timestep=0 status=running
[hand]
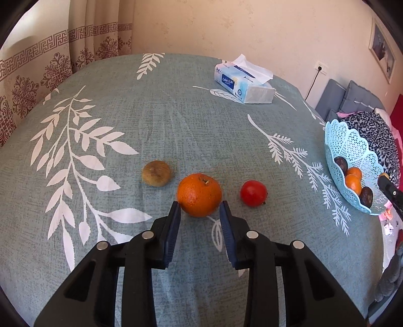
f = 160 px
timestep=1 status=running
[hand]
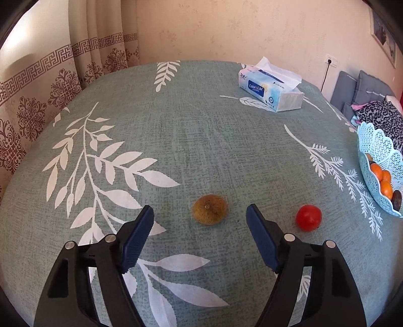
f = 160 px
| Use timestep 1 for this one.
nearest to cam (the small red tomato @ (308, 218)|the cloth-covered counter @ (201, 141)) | small red tomato |
